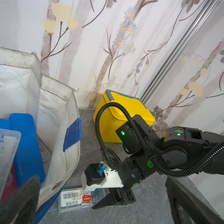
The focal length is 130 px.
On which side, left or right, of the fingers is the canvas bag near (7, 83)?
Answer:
left
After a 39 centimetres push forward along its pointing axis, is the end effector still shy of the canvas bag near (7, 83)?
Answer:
no
